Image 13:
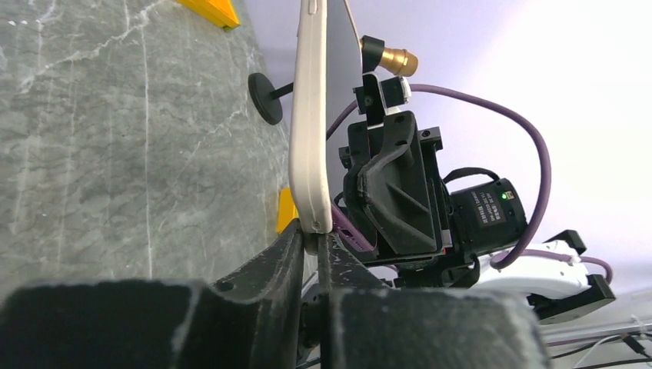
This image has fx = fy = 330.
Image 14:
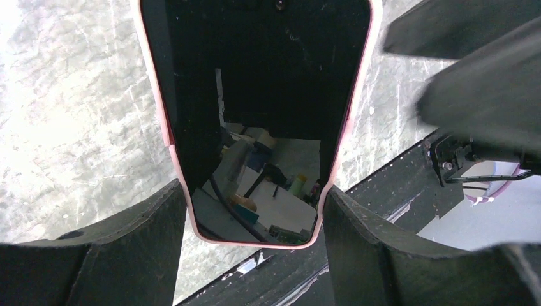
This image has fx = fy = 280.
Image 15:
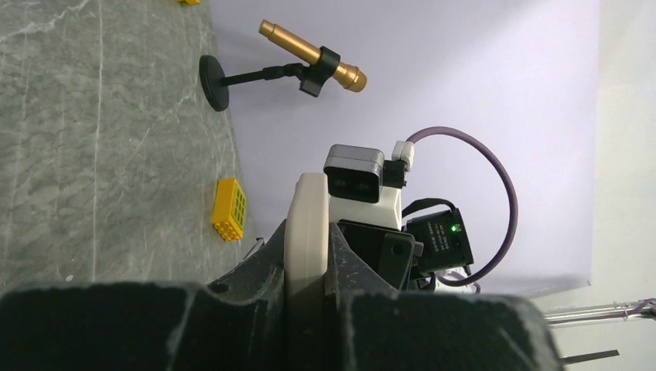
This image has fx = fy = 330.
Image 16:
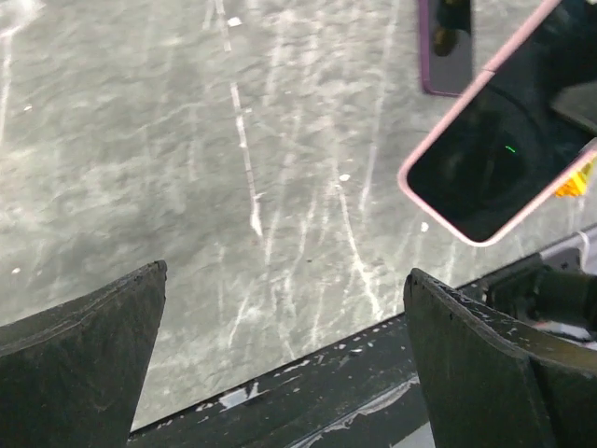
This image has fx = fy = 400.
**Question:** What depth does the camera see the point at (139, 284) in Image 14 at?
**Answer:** 3.5 inches

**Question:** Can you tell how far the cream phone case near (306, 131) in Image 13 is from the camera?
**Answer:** 4.5 inches

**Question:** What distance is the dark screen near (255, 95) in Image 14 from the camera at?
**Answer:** 4.0 inches

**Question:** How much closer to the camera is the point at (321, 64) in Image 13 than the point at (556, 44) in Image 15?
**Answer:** 25.1 inches

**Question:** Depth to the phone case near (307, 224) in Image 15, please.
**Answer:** 4.1 inches

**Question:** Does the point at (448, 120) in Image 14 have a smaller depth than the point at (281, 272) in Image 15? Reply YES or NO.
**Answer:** YES

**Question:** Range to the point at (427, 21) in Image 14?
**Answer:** 4.4 inches

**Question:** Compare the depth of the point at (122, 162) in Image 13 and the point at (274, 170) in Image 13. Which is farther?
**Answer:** The point at (274, 170) in Image 13

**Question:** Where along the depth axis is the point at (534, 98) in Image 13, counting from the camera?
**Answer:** 26.8 inches

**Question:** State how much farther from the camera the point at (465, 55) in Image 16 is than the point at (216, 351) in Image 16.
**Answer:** 4.7 inches

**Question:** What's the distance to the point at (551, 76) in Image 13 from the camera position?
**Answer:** 26.4 inches

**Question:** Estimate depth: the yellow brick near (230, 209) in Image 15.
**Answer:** 22.9 inches

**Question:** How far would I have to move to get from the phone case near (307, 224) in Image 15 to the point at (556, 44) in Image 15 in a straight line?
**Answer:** 36.1 inches

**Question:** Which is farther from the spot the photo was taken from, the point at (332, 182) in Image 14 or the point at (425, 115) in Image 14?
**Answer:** The point at (332, 182) in Image 14

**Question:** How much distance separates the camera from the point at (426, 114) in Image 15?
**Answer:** 31.2 inches

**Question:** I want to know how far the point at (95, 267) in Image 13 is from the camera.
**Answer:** 10.2 inches

